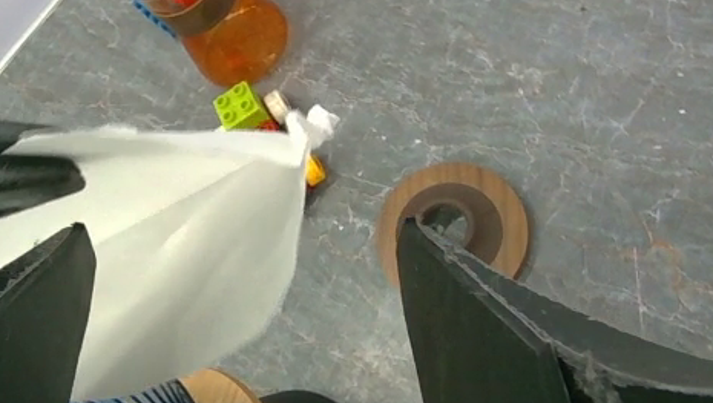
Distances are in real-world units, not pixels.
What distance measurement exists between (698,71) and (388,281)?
0.236 m

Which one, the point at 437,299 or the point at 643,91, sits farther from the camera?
the point at 643,91

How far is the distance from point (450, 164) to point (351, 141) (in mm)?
84

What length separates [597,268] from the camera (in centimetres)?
42.9

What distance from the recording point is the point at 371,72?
20.81 inches

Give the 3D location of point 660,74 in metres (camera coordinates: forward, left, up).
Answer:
(0.454, -0.192, 0.082)

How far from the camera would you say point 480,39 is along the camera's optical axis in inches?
19.93

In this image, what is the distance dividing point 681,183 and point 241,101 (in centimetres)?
29.7

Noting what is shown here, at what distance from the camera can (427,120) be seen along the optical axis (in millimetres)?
499

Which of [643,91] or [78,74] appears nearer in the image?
[643,91]

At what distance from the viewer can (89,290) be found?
137 mm

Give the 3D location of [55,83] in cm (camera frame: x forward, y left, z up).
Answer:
(65.8, 31.8, 12.5)

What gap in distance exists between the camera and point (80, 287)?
130 mm

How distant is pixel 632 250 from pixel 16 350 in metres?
0.395

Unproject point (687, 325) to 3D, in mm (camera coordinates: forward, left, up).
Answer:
(405, -181, -68)

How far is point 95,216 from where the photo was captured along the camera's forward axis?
0.405ft

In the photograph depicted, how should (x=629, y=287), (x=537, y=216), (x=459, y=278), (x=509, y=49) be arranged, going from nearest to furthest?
(x=459, y=278)
(x=629, y=287)
(x=537, y=216)
(x=509, y=49)

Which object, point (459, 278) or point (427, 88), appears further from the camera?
point (427, 88)

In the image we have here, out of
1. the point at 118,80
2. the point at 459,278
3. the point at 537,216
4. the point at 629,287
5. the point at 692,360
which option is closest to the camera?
the point at 692,360

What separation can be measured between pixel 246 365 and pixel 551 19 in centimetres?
33.2

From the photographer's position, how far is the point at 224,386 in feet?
1.065

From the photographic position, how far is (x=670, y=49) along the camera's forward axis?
1.500 ft

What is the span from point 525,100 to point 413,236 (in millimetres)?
362
